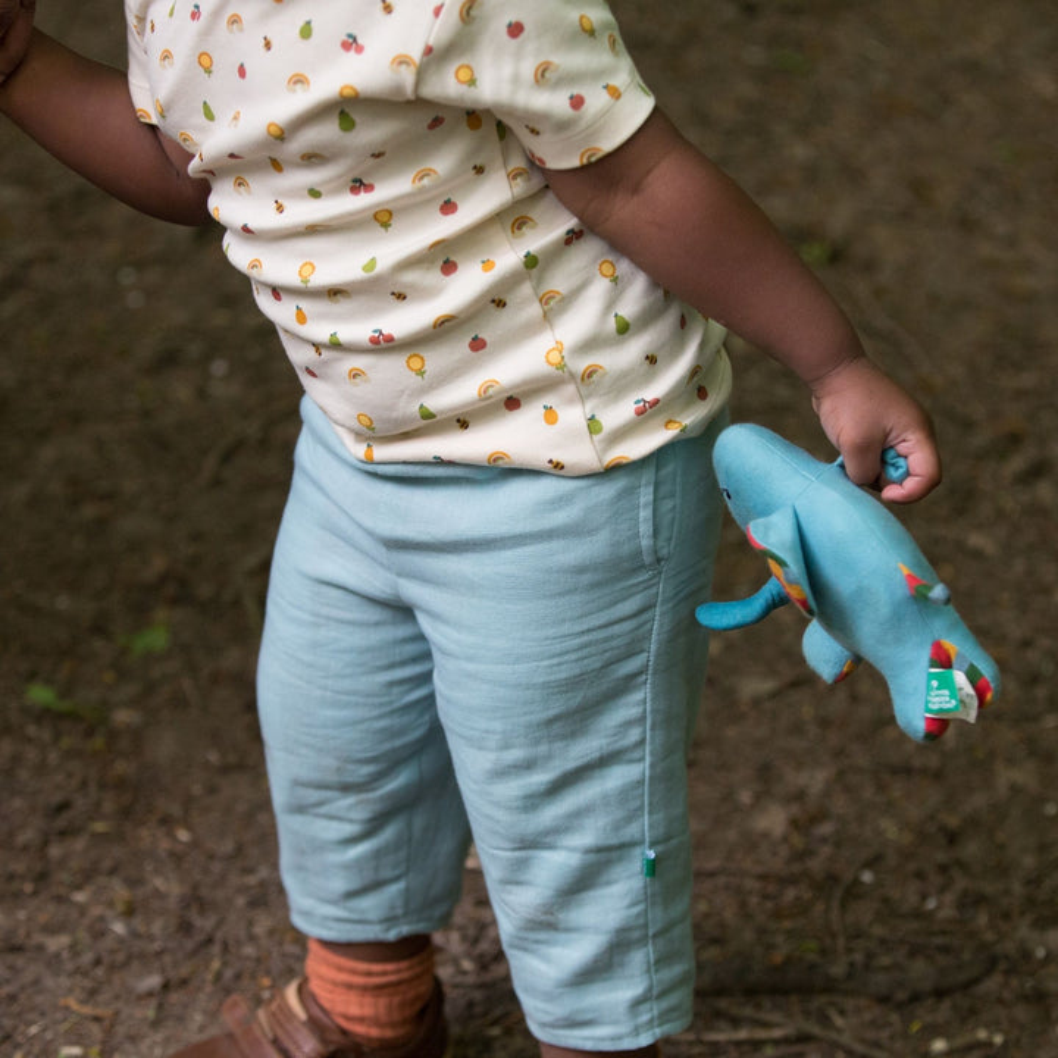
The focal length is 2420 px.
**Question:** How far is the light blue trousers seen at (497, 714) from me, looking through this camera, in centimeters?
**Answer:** 128.5 cm

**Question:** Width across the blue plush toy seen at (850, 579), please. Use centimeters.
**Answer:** 10.5 cm

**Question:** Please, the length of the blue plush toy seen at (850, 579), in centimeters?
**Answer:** 18.4 cm

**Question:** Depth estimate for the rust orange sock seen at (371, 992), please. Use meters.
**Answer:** 1.498 m

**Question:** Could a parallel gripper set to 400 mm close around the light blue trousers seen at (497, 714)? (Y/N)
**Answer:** Y

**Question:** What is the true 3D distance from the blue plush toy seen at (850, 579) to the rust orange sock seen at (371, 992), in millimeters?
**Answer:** 497 mm

